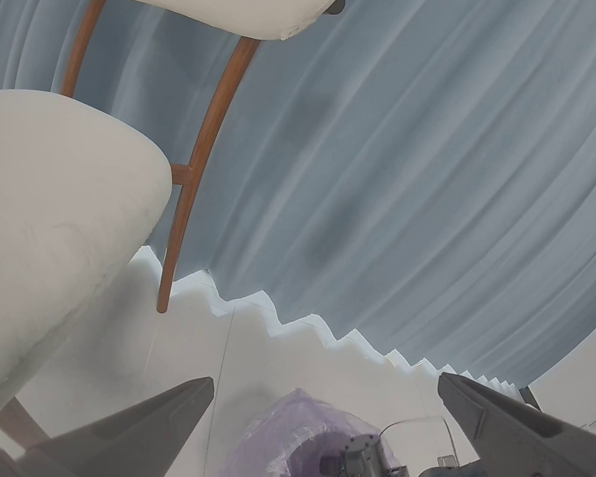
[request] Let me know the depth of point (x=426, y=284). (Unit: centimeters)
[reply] 71.8 centimeters
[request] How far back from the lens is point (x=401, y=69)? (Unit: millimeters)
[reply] 404 millimeters
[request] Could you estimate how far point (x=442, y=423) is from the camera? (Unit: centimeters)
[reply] 69.0 centimeters
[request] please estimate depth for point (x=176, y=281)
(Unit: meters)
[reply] 0.657 meters
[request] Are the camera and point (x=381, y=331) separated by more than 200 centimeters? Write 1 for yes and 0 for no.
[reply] 0
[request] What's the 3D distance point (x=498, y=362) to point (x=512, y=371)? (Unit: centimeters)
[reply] 29.5 centimeters
